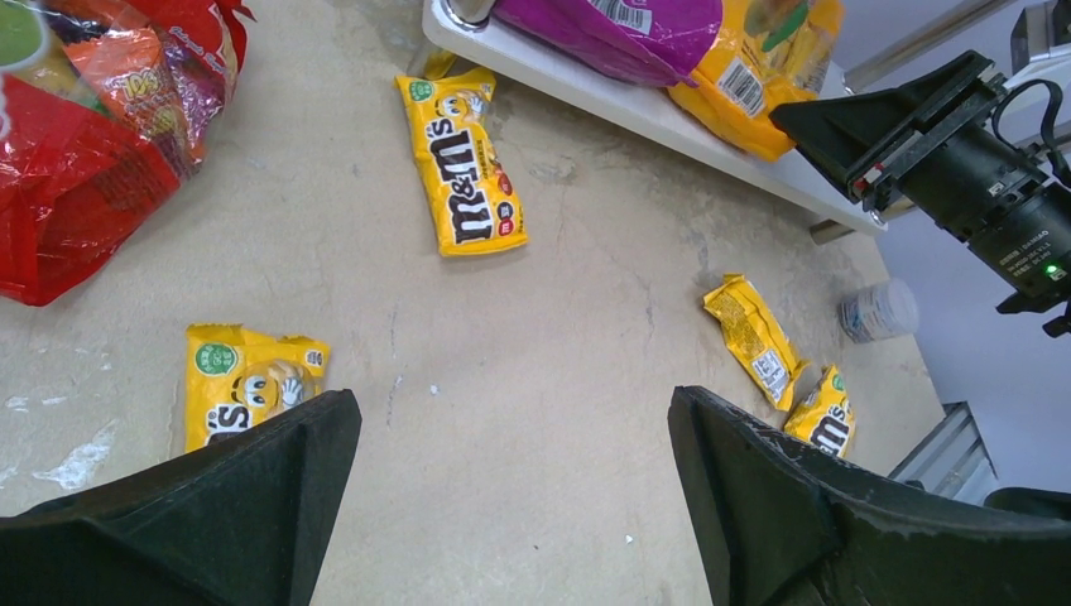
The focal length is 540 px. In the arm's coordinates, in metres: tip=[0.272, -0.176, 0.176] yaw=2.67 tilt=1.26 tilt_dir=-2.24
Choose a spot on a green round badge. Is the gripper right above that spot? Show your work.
Green round badge: at (217, 356)
Spot straight below the gripper: (358, 455)
Error right in the picture ~ -0.072 m
Error up in the picture ~ 0.034 m
Picture right, in the arm's axes = (cos(yaw), sin(yaw)) = (cos(2.67), sin(2.67)) = (-0.891, 0.454)
Picture up, in the arm's axes = (-sin(yaw), cos(yaw)) = (-0.454, -0.891)
Move = error right * picture right + error up * picture up = -0.072 * (-0.891, 0.454) + 0.034 * (-0.454, -0.891) = (0.049, -0.063) m
Target = tip + move = (0.272, -0.176) + (0.049, -0.063) = (0.321, -0.239) m
Length of the move = sqrt(0.049**2 + (-0.063)**2) = 0.080 m
Lined up (within 0.02 m)? 0.080 >= 0.02, so no
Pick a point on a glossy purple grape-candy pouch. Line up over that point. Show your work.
Glossy purple grape-candy pouch: at (640, 38)
Spot straight below the gripper: (358, 455)
Error right in the picture ~ 0.103 m
Error up in the picture ~ 0.234 m
Picture right, in the arm's axes = (cos(yaw), sin(yaw)) = (cos(2.67), sin(2.67)) = (-0.891, 0.454)
Picture up, in the arm's axes = (-sin(yaw), cos(yaw)) = (-0.454, -0.891)
Move = error right * picture right + error up * picture up = 0.103 * (-0.891, 0.454) + 0.234 * (-0.454, -0.891) = (-0.198, -0.162) m
Target = tip + move = (0.272, -0.176) + (-0.198, -0.162) = (0.074, -0.338) m
Length of the move = sqrt((-0.198)**2 + (-0.162)**2) = 0.256 m
Lined up to begin with (within 0.02 m)? 0.256 >= 0.02, so no
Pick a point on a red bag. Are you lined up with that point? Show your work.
Red bag: at (120, 68)
Spot straight below the gripper: (358, 455)
Error right in the picture ~ -0.129 m
Error up in the picture ~ 0.136 m
Picture right, in the arm's axes = (cos(yaw), sin(yaw)) = (cos(2.67), sin(2.67)) = (-0.891, 0.454)
Picture up, in the arm's axes = (-sin(yaw), cos(yaw)) = (-0.454, -0.891)
Move = error right * picture right + error up * picture up = -0.129 * (-0.891, 0.454) + 0.136 * (-0.454, -0.891) = (0.053, -0.180) m
Target = tip + move = (0.272, -0.176) + (0.053, -0.180) = (0.325, -0.356) m
Length of the move = sqrt(0.053**2 + (-0.180)**2) = 0.188 m
Lined up (within 0.02 m)? 0.188 >= 0.02, so no
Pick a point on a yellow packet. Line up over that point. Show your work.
Yellow packet: at (478, 211)
Spot straight below the gripper: (358, 455)
Error right in the picture ~ 0.046 m
Error up in the picture ~ 0.145 m
Picture right, in the arm's axes = (cos(yaw), sin(yaw)) = (cos(2.67), sin(2.67)) = (-0.891, 0.454)
Picture up, in the arm's axes = (-sin(yaw), cos(yaw)) = (-0.454, -0.891)
Move = error right * picture right + error up * picture up = 0.046 * (-0.891, 0.454) + 0.145 * (-0.454, -0.891) = (-0.107, -0.108) m
Target = tip + move = (0.272, -0.176) + (-0.107, -0.108) = (0.165, -0.284) m
Length of the move = sqrt((-0.107)**2 + (-0.108)**2) = 0.152 m
Lined up to begin with (within 0.02 m)? 0.152 >= 0.02, so no
